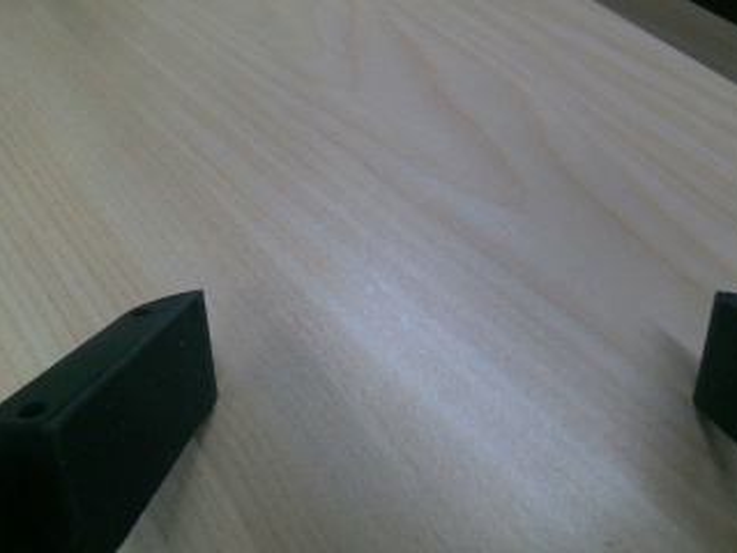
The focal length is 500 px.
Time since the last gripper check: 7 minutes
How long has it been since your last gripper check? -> 7 minutes
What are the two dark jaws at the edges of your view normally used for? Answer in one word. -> Gripping
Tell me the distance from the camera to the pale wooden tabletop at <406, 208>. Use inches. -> 5.8 inches
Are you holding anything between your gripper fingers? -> No, there is nothing between my gripper fingers.
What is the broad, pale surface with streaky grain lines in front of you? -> A wooden tabletop
